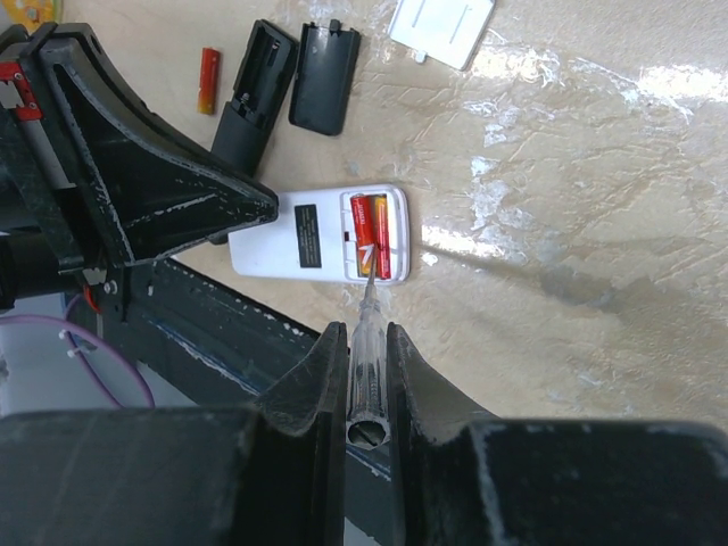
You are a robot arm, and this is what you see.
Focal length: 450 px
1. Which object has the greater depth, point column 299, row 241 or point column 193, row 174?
point column 299, row 241
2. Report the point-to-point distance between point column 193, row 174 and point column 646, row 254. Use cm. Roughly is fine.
21 cm
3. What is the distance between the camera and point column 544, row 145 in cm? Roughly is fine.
20 cm
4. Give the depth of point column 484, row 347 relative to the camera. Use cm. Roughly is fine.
23 cm
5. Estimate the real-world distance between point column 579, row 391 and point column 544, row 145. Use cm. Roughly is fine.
11 cm
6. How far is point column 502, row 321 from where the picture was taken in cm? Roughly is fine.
22 cm
